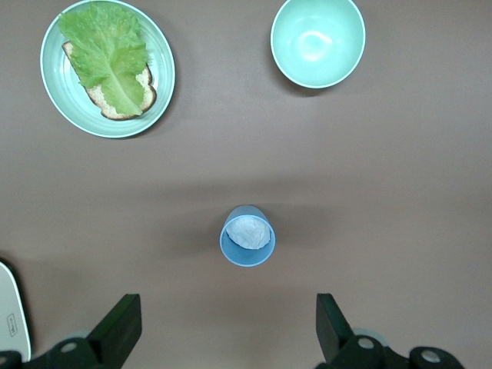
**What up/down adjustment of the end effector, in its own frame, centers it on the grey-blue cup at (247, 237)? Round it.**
down 2in

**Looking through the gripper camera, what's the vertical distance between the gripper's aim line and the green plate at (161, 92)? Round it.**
up 7in

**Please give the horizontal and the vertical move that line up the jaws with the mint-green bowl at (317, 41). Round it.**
right 5in, then up 10in

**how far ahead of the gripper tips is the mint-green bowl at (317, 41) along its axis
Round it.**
~13in

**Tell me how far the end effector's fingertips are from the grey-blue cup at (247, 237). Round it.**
~13in

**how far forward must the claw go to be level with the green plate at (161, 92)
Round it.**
~13in

